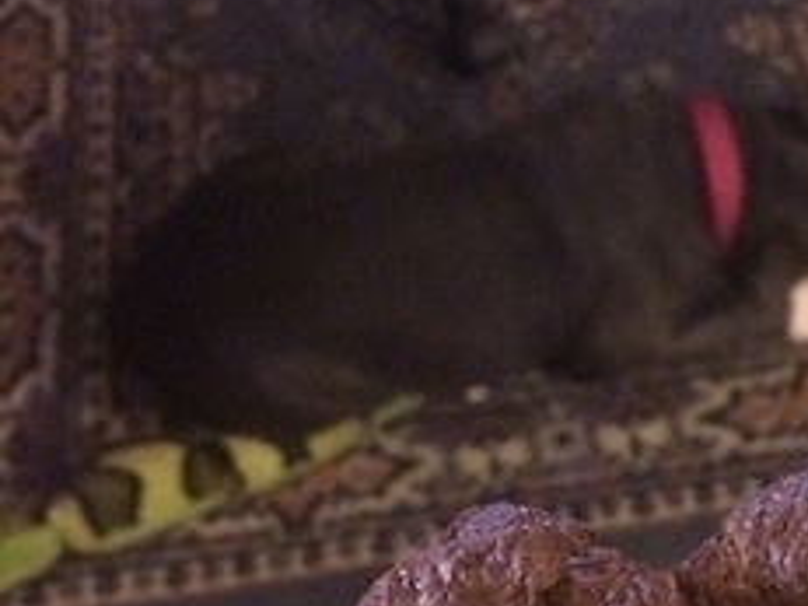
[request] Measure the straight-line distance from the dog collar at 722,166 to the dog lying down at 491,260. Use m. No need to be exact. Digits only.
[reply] 0.2
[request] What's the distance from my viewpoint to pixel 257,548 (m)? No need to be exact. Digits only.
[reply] 1.9
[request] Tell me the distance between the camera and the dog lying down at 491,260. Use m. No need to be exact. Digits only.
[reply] 1.9
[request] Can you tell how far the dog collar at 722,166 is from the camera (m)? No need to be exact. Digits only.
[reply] 2.0
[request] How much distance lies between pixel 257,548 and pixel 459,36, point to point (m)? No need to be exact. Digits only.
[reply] 0.4
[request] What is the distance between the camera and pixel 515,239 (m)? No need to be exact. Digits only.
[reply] 1.9
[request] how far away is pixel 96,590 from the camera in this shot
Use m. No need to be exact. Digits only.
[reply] 1.9
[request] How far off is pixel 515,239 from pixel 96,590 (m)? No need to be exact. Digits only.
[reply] 0.3
